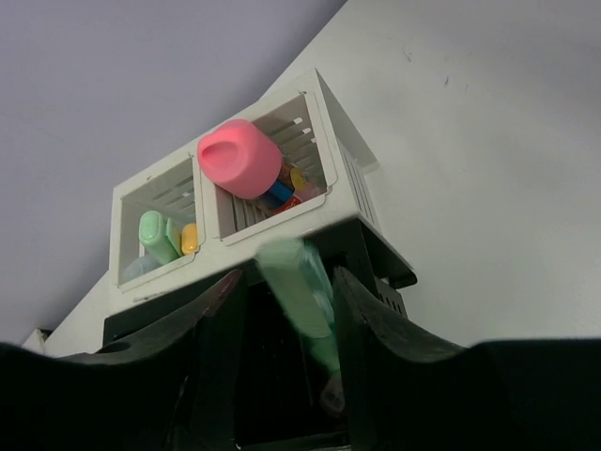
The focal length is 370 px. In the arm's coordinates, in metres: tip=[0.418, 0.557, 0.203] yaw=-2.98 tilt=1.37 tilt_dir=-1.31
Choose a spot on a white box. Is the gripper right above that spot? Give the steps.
White box: at (301, 116)
Spot straight below the gripper: (396, 341)
Gap right in the image ≈ -0.013 m
Gap up in the image ≈ 0.125 m
Image right, in the arm's axes = (cos(yaw), sin(yaw)) = (cos(-2.98), sin(-2.98)) = (-0.987, -0.161)
Image up, in the arm's axes = (-sin(yaw), cos(yaw)) = (0.161, -0.987)
Move = gap right · image right + gap up · image up = -0.013 · (-0.987, -0.161) + 0.125 · (0.161, -0.987) = (0.033, -0.121) m
Target = tip + move = (0.418, 0.557) + (0.033, -0.121) = (0.451, 0.436) m
Length of the move = √(0.033² + (-0.121)²) = 0.125 m
Lined up (within 0.02 m)? 0.125 ≥ 0.02, so no
